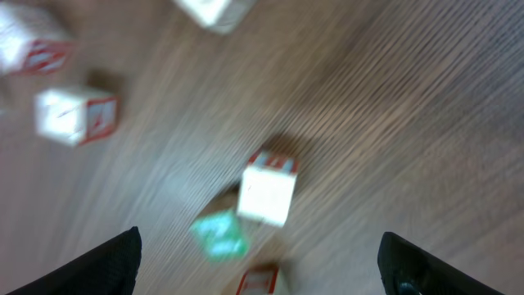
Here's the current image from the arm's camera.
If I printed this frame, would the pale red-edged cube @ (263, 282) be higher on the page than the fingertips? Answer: no
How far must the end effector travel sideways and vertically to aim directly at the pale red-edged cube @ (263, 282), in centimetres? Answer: right by 0 and down by 9
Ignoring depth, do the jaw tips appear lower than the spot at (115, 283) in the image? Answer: no
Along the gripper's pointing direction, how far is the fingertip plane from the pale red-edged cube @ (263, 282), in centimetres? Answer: 6
